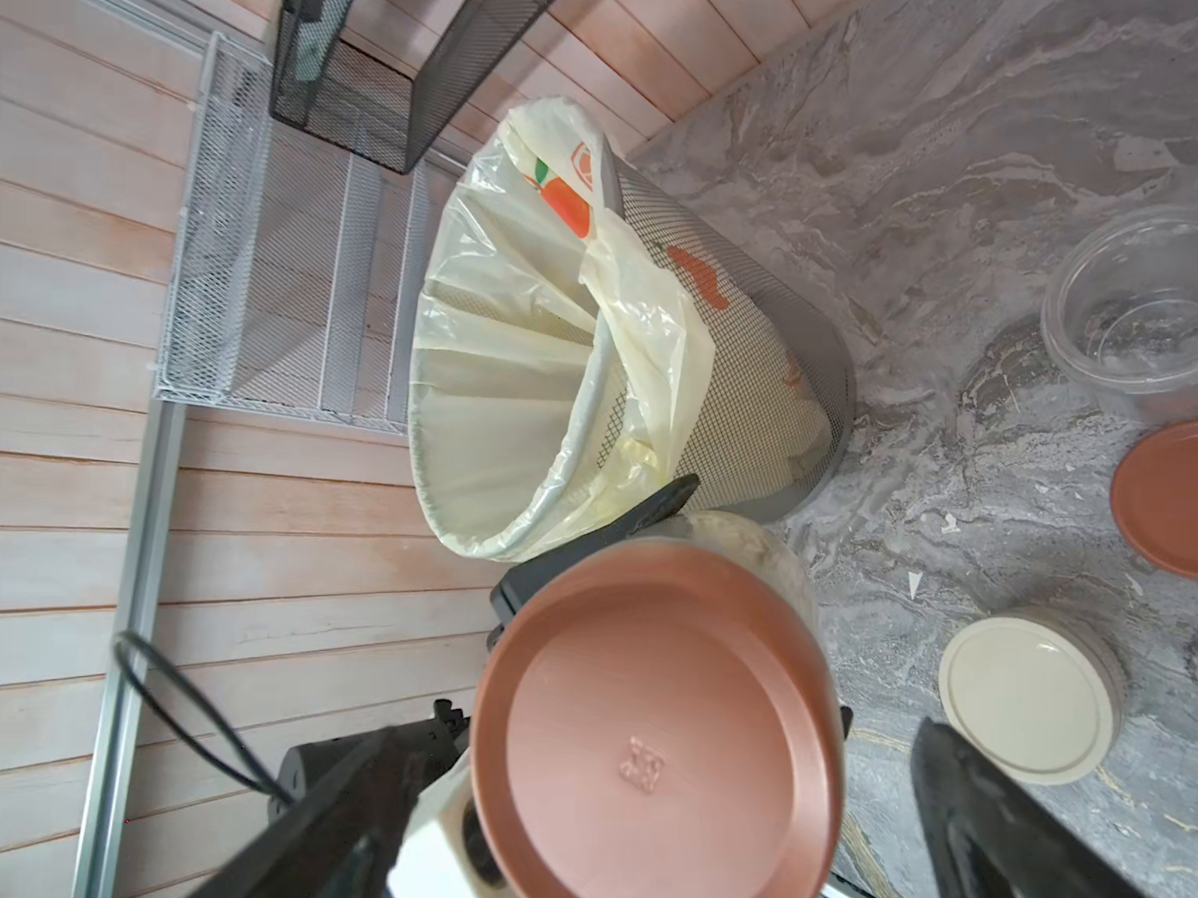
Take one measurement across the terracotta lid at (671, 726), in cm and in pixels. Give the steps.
True size ≈ 7.8 cm
Edges: (472, 726), (841, 726)
Apparent size = 841 - 472 = 369 px
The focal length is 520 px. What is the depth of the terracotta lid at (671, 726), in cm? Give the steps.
Depth = focal length * true size / apparent size = 520 * 7.8 / 369 = 11.0 cm
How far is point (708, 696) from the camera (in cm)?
10.5
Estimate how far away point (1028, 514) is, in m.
0.350
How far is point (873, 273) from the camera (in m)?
0.445
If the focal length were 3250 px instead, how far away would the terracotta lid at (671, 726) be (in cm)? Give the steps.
Depth = focal length * true size / apparent size = 3250 * 7.8 / 369 = 68.7 cm
